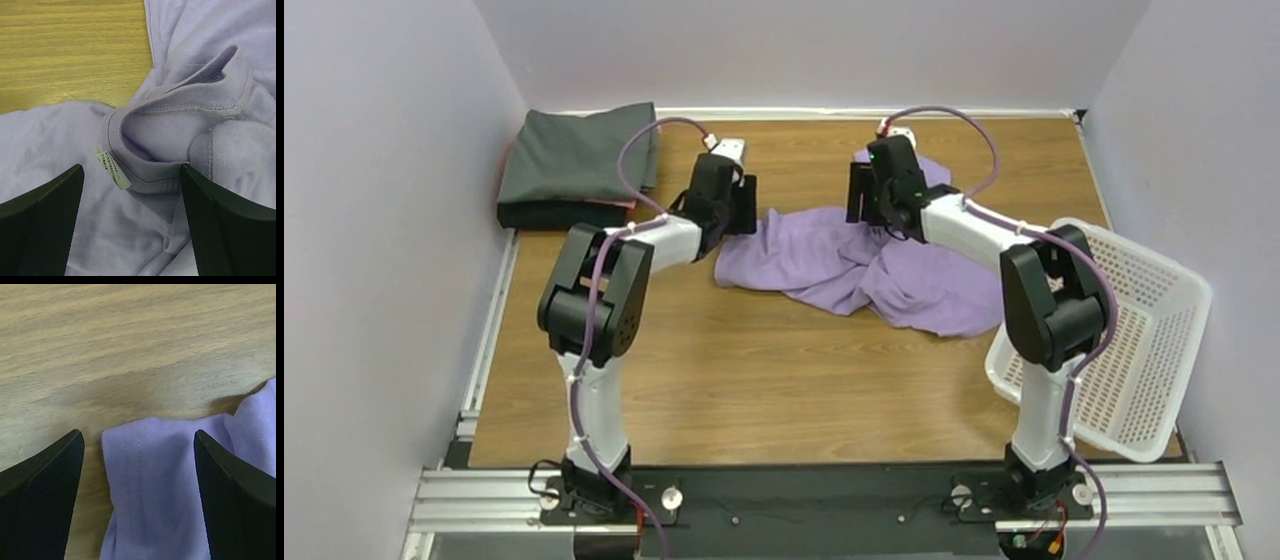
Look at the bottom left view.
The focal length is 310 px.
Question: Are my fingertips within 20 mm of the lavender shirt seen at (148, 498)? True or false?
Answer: False

